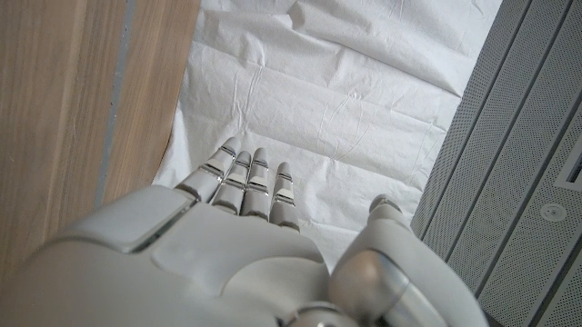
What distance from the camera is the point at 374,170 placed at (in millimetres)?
688

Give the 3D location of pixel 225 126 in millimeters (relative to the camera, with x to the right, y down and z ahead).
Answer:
(-194, -116, 582)

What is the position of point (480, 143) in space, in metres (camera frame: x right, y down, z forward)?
(1.119, -0.151, 1.207)

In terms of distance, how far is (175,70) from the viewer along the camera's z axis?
487mm

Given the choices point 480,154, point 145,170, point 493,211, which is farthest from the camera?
point 480,154

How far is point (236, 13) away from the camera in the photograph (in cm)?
54.3

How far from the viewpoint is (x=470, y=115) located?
1.275m

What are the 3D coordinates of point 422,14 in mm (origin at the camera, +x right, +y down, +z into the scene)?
(385, -431, 602)

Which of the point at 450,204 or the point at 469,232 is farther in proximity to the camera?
the point at 450,204

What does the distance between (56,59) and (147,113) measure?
0.216 metres

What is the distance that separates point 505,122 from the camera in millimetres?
1125

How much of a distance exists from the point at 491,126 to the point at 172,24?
1.599 meters

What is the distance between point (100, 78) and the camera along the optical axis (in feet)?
0.886

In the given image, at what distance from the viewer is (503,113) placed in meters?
1.143

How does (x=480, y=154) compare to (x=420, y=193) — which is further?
(x=480, y=154)

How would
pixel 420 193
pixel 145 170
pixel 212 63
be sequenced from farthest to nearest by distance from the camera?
pixel 420 193
pixel 212 63
pixel 145 170

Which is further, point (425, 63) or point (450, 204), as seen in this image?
point (450, 204)

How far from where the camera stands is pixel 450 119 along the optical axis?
689 mm

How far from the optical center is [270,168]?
63.1 cm

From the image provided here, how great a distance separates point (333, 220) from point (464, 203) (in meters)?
1.018

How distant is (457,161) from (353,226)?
1055mm

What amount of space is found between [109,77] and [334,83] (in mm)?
524

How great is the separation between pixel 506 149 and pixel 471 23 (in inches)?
32.05
